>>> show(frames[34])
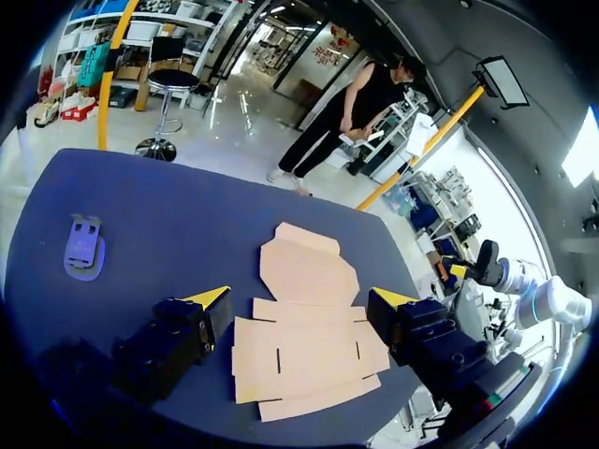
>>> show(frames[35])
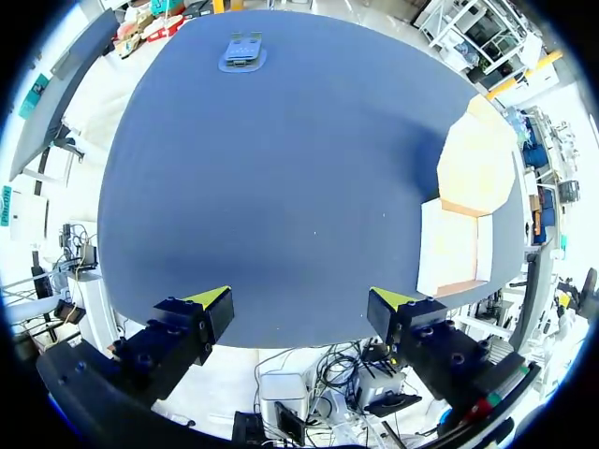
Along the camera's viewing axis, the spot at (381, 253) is 26 cm out.
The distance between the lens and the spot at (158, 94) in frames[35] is 22 cm.
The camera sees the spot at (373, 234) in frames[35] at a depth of 26 cm.
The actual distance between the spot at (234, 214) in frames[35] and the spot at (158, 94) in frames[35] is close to 27 cm.
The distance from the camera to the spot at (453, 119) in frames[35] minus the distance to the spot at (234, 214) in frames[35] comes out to 9 cm.
